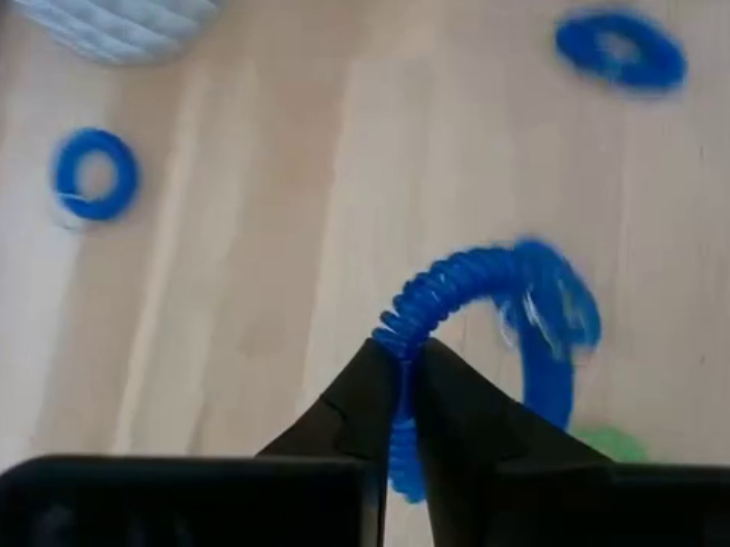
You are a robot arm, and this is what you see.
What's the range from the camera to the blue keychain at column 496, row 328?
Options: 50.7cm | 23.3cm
23.3cm
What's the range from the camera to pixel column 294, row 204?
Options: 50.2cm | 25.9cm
25.9cm
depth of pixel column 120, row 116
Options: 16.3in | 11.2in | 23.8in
11.2in
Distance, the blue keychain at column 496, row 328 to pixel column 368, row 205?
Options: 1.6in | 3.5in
3.5in
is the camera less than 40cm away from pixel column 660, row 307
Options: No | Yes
Yes
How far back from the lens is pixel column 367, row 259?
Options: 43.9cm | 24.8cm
24.8cm
